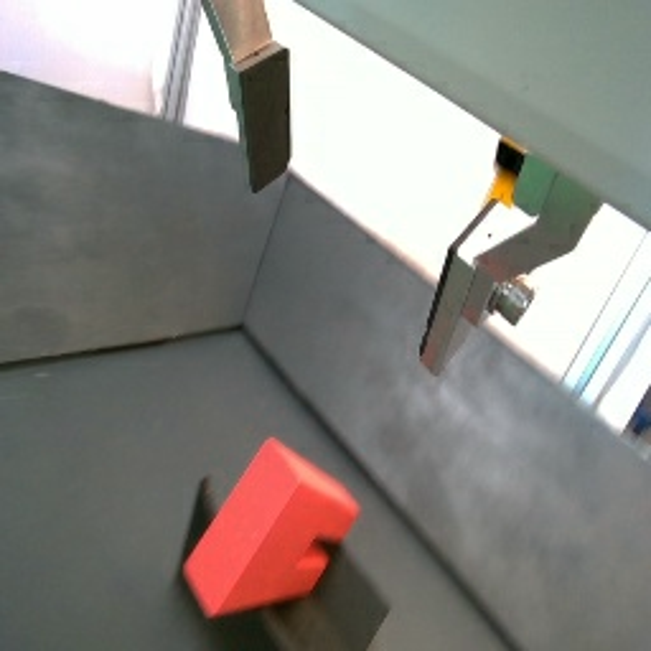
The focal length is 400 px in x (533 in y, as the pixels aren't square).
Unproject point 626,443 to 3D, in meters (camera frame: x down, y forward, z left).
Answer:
(0.091, 0.412, -0.323)

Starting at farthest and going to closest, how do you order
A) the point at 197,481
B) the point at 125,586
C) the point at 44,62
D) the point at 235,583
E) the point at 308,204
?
the point at 44,62 → the point at 308,204 → the point at 197,481 → the point at 125,586 → the point at 235,583

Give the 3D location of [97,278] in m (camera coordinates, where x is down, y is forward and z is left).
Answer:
(-0.039, 0.414, 0.230)

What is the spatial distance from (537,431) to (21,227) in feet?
1.779

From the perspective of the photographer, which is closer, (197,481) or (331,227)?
(197,481)

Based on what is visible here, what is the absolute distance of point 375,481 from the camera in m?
0.446

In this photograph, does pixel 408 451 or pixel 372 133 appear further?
pixel 372 133

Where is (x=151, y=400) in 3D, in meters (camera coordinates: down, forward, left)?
(0.055, 0.400, 0.168)

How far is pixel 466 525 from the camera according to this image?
408mm

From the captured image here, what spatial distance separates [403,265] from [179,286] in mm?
294

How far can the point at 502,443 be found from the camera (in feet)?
1.425

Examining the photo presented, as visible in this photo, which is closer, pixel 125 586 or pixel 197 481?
pixel 125 586

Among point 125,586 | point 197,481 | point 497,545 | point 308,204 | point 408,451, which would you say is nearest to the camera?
point 125,586

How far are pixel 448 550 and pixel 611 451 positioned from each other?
189mm

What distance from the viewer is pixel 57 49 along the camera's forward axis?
0.822 meters

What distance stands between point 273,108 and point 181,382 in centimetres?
33.8

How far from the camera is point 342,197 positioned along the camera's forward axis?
28.01 inches

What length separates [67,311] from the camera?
38.8cm

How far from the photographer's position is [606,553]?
0.379 m

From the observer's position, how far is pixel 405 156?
0.640 metres

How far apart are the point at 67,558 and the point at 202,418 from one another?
0.526 feet

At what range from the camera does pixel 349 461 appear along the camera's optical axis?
1.514ft

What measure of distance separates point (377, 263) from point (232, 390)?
0.237 meters
